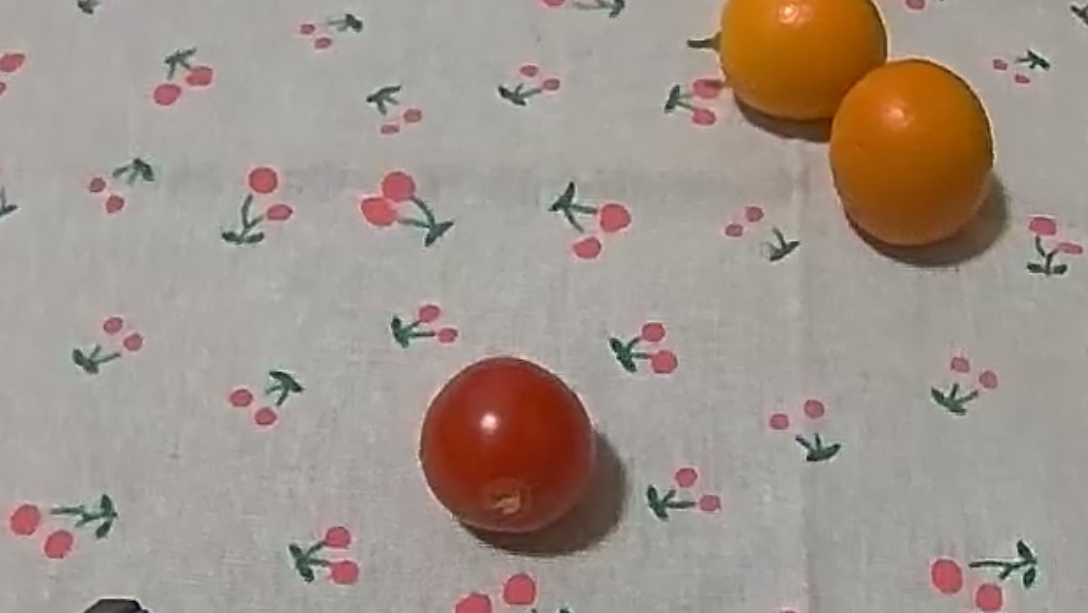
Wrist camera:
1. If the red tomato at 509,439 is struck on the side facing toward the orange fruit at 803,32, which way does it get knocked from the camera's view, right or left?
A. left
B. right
A
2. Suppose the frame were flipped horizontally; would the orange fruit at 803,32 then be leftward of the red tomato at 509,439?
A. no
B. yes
B
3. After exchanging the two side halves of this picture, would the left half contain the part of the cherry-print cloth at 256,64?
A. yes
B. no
B
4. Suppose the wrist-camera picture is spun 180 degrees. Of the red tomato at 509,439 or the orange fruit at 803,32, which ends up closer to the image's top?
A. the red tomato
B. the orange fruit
A
